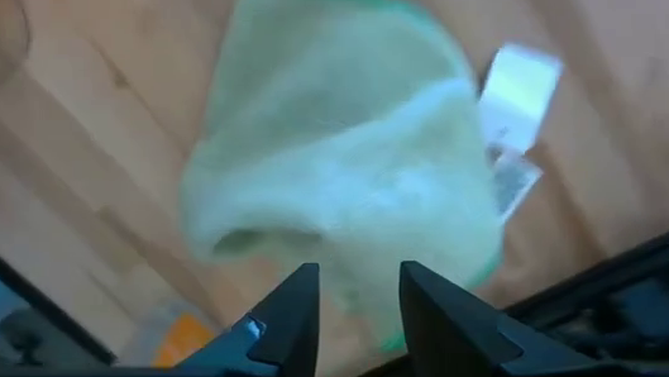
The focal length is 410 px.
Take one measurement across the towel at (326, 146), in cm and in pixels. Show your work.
True size ≈ 18.1 cm
Edges: (209, 99), (508, 219)
Apparent size = √((508 − 209)² + (219 − 99)²) = 322 px
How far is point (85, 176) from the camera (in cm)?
27.8
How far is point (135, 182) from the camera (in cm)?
27.7
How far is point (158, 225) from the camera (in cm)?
29.0
